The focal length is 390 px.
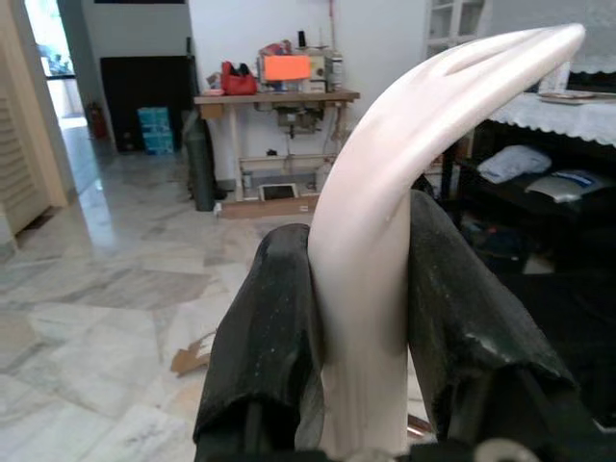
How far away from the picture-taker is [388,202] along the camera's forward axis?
6.4cm

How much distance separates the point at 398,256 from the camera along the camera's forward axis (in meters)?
0.07

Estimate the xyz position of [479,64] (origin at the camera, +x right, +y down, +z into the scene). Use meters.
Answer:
(0.029, -0.027, 0.065)

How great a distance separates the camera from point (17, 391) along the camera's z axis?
112.1 cm

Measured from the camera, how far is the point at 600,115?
48.85 inches

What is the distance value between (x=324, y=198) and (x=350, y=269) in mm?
14

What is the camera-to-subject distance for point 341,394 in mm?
82

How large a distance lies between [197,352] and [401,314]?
1.23m

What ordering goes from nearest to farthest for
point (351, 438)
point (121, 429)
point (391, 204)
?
point (391, 204), point (351, 438), point (121, 429)

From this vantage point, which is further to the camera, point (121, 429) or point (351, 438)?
point (121, 429)

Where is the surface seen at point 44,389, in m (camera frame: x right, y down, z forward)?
(-0.764, 0.474, 1.127)

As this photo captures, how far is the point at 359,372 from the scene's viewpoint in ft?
0.26

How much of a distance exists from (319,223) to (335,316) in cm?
1.8

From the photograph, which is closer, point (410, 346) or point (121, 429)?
point (410, 346)

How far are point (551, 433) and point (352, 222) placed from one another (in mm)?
52

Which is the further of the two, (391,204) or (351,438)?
(351,438)

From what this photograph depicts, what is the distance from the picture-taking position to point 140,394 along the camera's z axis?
1108 mm

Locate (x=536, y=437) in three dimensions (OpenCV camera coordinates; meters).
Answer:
(0.042, 0.039, 0.071)

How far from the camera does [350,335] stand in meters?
0.08

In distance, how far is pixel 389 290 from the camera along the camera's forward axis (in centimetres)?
7.1

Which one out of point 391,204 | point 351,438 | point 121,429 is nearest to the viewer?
point 391,204

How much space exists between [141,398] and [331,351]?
1.21 meters
